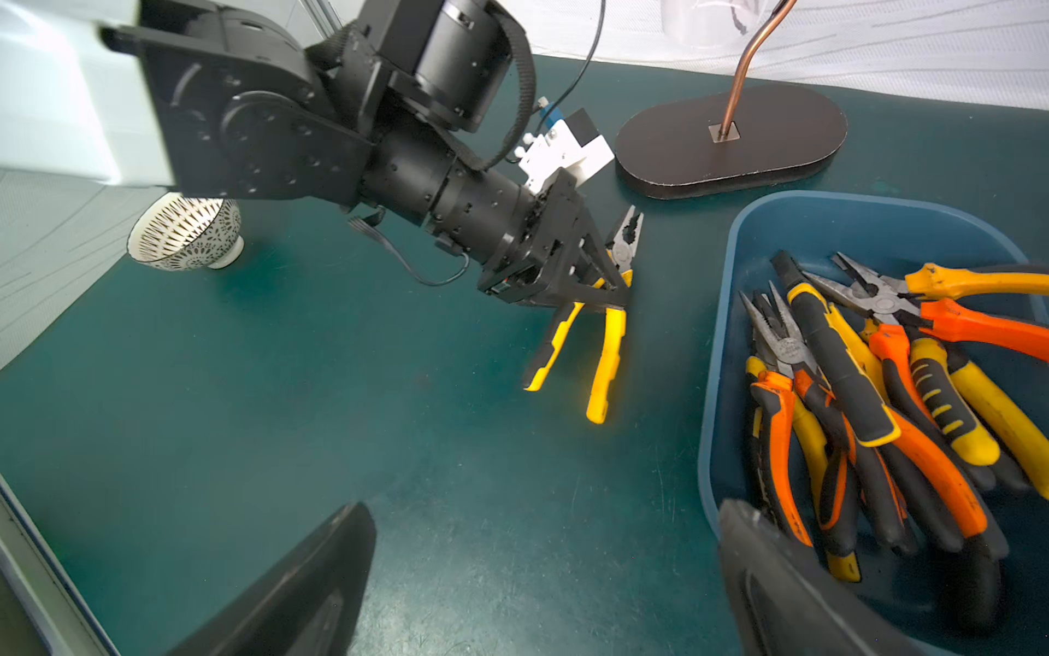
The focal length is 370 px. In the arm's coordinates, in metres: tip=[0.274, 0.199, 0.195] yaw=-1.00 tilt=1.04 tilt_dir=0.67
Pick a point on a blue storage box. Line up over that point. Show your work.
Blue storage box: at (897, 235)
Going straight down, the gripper lands at: (588, 557)
Gap right in the picture: about 0.246 m
Gap up in the picture: about 0.190 m
Picture right, in the arm's axes = (cos(yaw), sin(yaw)) = (cos(-1.00), sin(-1.00)) = (0.540, -0.841)
Picture up, in the arm's axes = (-sin(yaw), cos(yaw)) = (0.841, 0.540)
Move = gap right * picture right + gap up * picture up = 0.246 * (0.540, -0.841) + 0.190 * (0.841, 0.540) = (0.293, -0.104) m
Goal = tip + move = (0.274, 0.199) + (0.293, -0.104) = (0.567, 0.095) m
Distance to move = sqrt(0.293^2 + (-0.104)^2) = 0.311 m
Lined up to begin with (within 0.02 m)? 0.311 >= 0.02, so no
